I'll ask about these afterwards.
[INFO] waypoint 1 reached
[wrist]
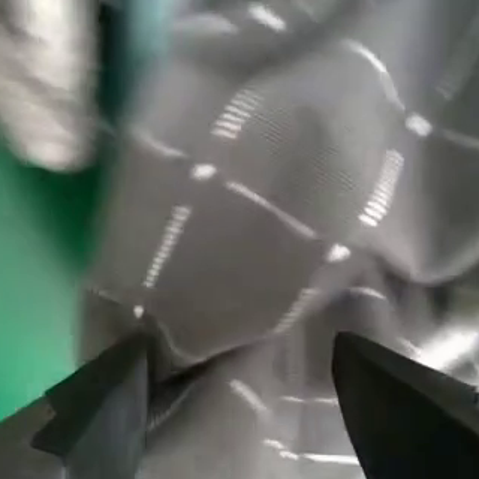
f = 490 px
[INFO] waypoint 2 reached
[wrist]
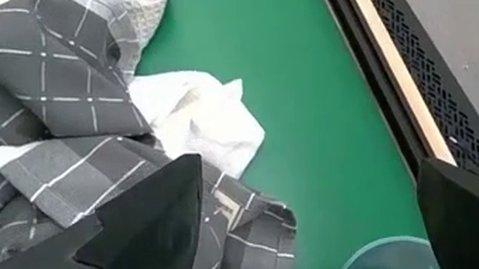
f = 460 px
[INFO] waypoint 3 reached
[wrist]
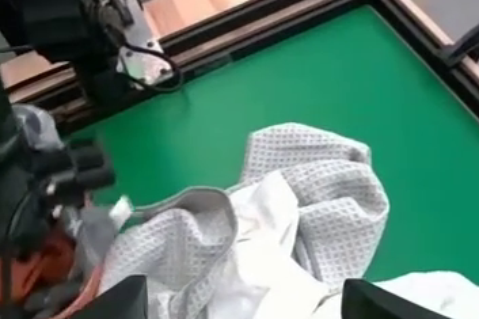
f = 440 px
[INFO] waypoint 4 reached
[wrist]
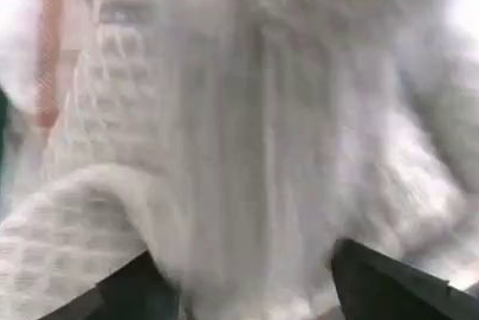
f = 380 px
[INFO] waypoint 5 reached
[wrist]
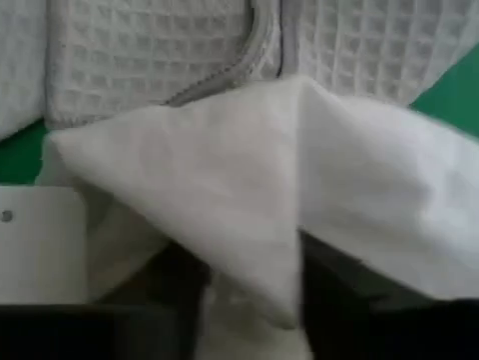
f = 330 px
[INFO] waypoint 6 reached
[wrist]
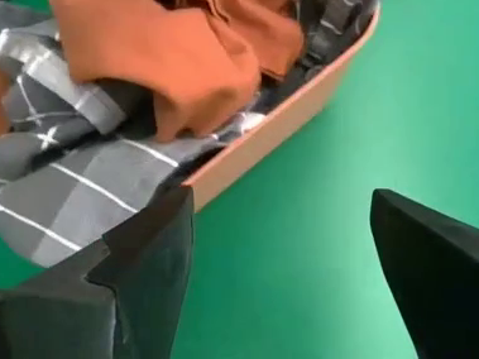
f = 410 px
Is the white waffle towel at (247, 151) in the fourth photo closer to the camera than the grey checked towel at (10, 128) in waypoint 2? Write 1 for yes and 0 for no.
1

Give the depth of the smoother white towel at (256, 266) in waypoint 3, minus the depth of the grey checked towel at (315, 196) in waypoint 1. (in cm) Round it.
27cm

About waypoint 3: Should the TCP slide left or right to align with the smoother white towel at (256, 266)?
right

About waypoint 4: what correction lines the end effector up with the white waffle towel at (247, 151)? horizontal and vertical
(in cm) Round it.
left: 1cm / up: 3cm

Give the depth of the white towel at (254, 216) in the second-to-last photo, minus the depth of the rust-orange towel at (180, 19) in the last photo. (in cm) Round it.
-14cm

